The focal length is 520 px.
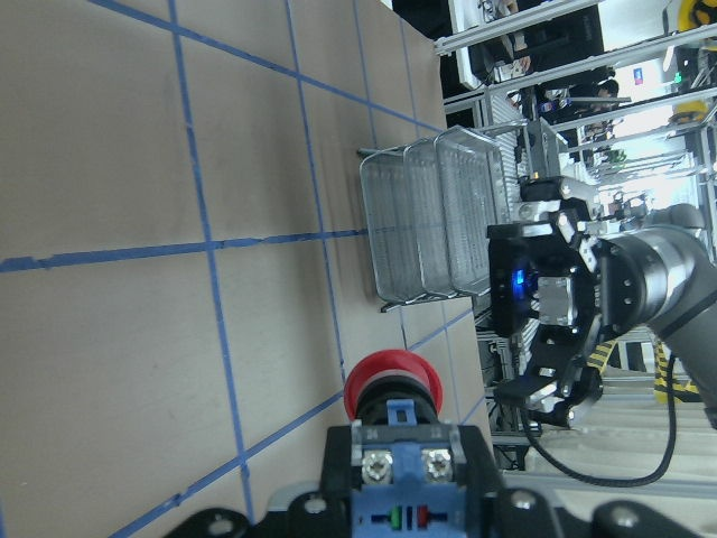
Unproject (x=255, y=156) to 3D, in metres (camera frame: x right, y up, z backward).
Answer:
(-0.135, 0.146, -0.663)

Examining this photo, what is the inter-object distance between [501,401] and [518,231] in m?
0.102

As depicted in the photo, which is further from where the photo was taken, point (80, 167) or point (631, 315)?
point (80, 167)

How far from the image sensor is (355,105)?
93.1 cm

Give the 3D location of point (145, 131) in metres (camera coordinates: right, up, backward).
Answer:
(-0.214, 0.138, -0.513)

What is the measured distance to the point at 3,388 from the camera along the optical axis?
0.376 metres

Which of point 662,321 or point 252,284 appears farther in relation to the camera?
point 252,284

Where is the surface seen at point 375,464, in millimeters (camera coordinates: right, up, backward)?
(3, -45, -121)

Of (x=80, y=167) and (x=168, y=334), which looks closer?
(x=80, y=167)

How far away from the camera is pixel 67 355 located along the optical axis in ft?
1.378

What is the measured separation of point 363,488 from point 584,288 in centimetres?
25.8

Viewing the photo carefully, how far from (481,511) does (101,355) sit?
41.9cm

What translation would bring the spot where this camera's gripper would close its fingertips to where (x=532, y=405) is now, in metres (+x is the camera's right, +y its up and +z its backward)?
(0.083, -0.017, -0.130)

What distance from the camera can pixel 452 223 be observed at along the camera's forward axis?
83.1 cm

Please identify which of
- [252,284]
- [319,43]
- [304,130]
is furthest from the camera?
[319,43]

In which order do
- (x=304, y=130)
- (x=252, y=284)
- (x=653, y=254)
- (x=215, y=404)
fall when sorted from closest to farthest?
(x=653, y=254), (x=215, y=404), (x=252, y=284), (x=304, y=130)

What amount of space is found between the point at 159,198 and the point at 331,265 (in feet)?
1.055

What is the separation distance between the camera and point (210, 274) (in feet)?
1.864

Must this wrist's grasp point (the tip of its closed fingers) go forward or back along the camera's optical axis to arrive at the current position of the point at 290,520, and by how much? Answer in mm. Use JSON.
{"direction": "back", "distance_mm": 56}

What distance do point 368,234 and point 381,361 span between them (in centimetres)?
73.0

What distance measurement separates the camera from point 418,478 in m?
0.118

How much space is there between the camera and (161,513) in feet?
1.577

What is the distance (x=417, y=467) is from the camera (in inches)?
4.72

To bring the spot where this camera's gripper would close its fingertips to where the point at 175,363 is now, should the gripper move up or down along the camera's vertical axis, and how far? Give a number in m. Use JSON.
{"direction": "down", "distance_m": 0.034}

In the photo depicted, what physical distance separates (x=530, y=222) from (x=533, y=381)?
0.308 feet

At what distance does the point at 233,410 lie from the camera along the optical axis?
0.578 metres

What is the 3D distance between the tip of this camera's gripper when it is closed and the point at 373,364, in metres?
0.038
